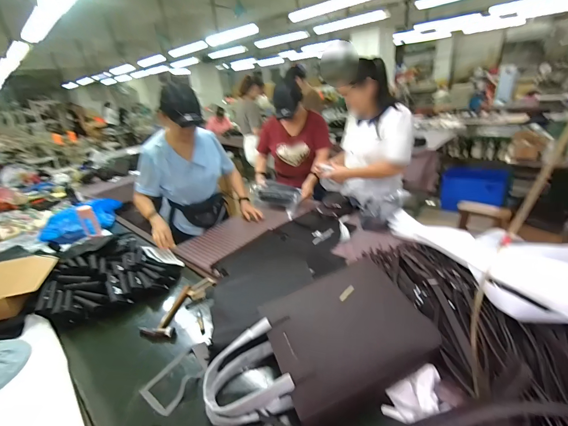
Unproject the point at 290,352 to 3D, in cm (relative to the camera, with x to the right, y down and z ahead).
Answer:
(1.6, 33.6, 65.6)

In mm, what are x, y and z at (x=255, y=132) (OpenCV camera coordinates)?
(-268, -772, 2594)

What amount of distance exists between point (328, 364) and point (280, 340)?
12.7cm

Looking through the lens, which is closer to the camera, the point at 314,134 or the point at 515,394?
the point at 515,394

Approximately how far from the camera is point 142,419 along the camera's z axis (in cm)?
67.2

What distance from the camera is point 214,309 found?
0.918 metres

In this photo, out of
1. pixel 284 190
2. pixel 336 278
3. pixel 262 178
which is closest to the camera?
pixel 336 278

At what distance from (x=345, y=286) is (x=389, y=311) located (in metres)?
0.126

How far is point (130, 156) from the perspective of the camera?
249.2 centimetres

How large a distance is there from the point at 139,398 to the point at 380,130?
129.2 cm

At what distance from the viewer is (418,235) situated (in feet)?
3.527

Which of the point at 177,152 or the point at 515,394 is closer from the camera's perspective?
the point at 515,394

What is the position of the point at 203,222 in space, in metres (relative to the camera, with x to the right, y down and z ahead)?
(-0.429, 0.052, 1.455)

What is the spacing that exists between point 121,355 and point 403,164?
4.330 feet

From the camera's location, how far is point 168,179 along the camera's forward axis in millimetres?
1347

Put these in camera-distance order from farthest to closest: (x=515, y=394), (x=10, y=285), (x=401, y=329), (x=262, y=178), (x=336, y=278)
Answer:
(x=262, y=178), (x=10, y=285), (x=336, y=278), (x=401, y=329), (x=515, y=394)

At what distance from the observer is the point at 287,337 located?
67.9cm

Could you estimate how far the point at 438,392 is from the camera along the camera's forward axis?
2.007 ft

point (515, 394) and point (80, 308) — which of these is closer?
point (515, 394)

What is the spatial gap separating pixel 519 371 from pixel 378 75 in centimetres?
117.9

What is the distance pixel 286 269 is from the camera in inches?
39.50

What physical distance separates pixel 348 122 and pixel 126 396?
143.2 cm

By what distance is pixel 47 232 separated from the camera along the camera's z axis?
1.543 metres
